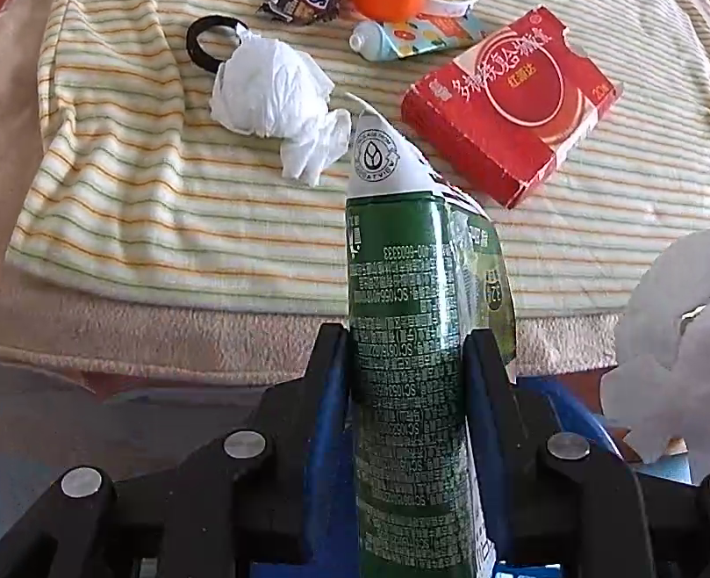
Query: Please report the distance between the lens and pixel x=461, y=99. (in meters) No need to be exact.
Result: 0.25m.
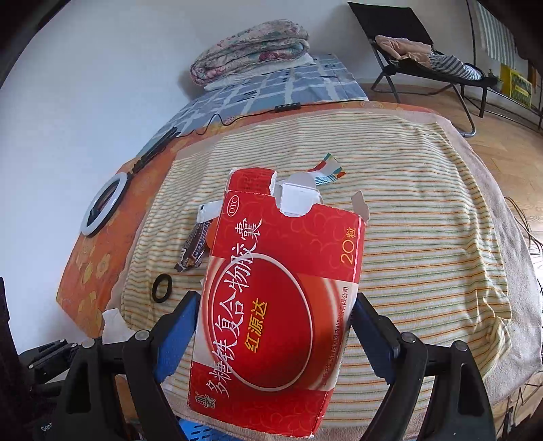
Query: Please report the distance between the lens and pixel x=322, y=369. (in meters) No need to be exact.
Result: 0.08m.
